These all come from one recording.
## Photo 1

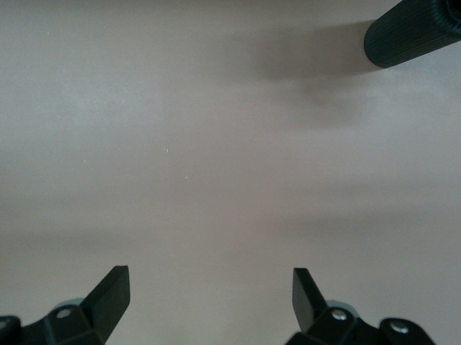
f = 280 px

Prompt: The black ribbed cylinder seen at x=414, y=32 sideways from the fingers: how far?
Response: Right: 277 mm

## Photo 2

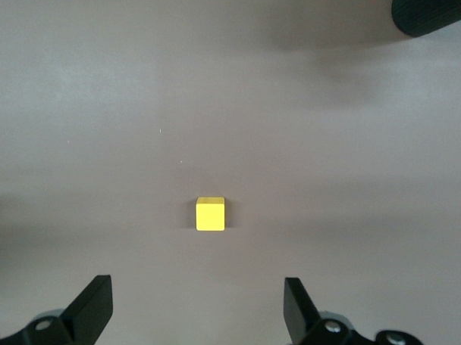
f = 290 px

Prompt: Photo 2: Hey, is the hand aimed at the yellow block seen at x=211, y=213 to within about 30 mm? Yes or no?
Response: No

